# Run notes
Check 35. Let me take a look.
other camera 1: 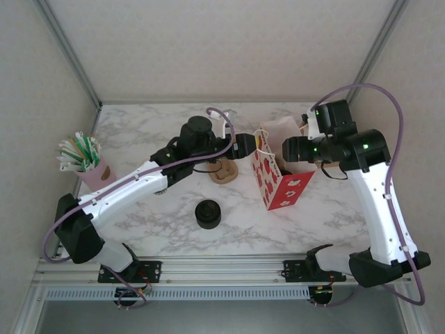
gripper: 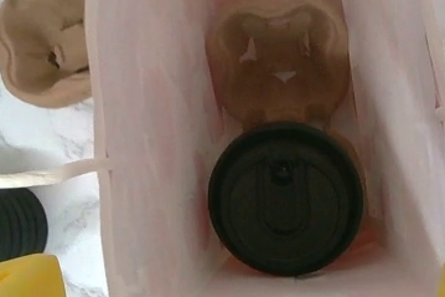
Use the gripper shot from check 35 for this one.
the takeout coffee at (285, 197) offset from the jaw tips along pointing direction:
6.1 in
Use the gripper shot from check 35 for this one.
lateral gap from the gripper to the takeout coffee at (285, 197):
0.7 in to the right
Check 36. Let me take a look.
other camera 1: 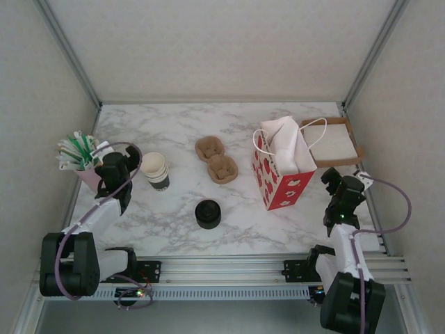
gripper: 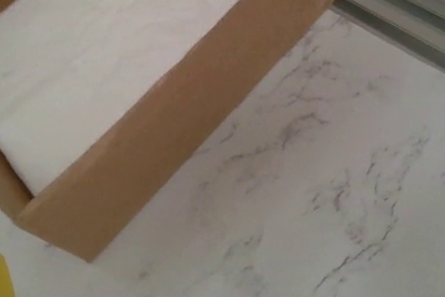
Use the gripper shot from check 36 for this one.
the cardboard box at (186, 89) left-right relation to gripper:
Left
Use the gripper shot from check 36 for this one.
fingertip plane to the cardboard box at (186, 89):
5.4 in
